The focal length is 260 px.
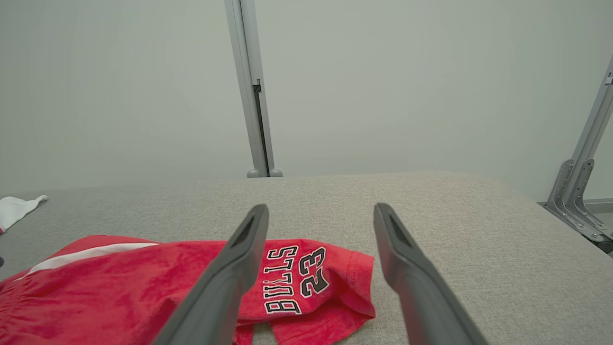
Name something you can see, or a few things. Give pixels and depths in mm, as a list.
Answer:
- lettered leg [294, 278]: 214 mm

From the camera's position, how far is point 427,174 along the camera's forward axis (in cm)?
47.4

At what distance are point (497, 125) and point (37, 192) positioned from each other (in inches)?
44.34

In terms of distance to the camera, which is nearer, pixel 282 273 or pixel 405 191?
pixel 282 273

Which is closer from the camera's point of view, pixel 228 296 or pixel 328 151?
pixel 228 296

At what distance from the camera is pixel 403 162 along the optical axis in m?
0.814

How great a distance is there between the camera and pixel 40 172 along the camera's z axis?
33.38 inches

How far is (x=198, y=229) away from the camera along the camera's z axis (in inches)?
12.92

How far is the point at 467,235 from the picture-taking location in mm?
301

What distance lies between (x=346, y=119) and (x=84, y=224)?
61.5 cm

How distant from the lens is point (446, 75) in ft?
2.274

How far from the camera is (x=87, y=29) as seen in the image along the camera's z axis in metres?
0.654

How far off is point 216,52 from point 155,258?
59.9 centimetres

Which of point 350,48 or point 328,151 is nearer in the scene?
point 350,48

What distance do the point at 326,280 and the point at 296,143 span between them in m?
0.621

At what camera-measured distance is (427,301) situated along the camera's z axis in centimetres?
6.5

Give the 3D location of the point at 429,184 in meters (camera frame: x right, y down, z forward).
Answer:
(0.205, 0.021, 0.431)

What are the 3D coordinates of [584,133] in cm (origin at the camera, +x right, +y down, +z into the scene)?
(86.5, -12.3, 75.2)
